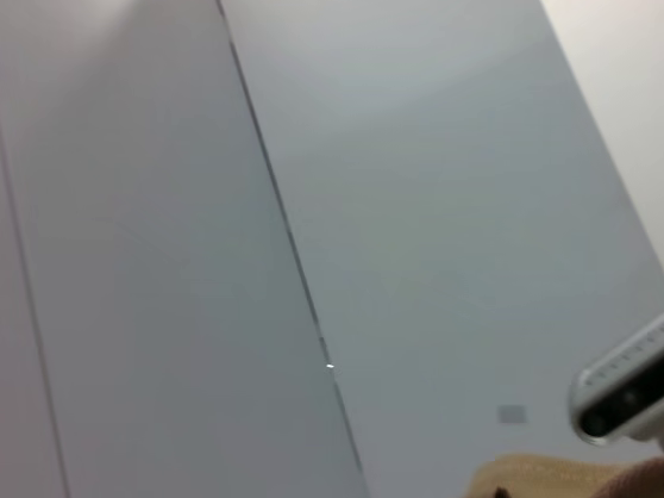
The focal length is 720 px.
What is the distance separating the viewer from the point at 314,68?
0.923 metres

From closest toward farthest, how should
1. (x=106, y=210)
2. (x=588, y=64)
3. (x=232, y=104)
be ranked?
(x=106, y=210)
(x=232, y=104)
(x=588, y=64)

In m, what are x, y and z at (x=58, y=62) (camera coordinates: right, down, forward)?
(-0.271, -0.185, 0.730)

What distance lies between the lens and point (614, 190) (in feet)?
2.350

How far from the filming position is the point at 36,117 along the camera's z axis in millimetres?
678

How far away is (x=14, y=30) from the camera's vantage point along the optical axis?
0.702 metres

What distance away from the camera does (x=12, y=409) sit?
53.9cm

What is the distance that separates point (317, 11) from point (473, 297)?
0.419m

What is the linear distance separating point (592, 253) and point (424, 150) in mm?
220

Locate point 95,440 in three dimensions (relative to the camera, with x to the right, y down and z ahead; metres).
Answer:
(-0.189, 0.153, 0.584)

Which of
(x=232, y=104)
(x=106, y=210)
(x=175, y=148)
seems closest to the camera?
(x=106, y=210)

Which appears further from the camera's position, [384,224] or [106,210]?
[384,224]

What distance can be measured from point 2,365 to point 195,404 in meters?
0.189

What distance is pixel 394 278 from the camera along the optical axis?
837 mm

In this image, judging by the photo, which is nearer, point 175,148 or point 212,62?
point 175,148

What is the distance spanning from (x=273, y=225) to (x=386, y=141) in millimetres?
176

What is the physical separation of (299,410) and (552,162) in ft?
1.239

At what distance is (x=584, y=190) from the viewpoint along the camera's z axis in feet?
2.394

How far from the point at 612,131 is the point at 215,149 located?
105.0 centimetres

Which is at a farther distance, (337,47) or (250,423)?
(337,47)

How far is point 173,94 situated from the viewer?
33.75 inches

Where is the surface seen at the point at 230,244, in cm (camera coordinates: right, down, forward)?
(-11.6, -0.5, 82.5)

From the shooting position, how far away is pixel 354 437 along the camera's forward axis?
84.2 cm
